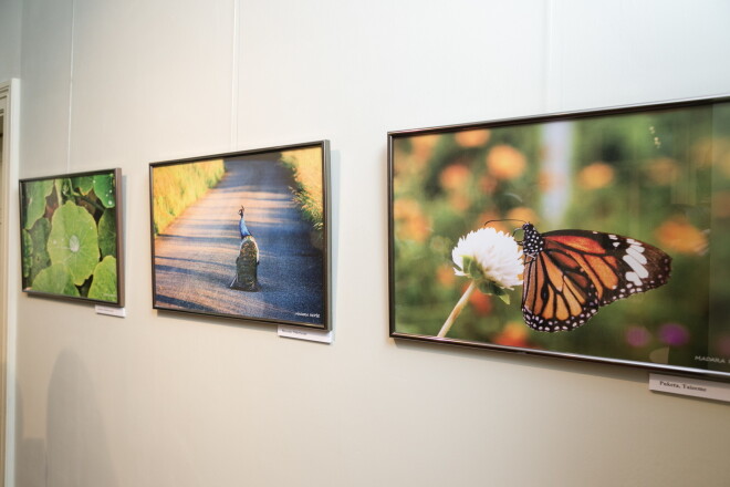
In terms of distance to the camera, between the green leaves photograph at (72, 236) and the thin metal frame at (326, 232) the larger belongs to the green leaves photograph.
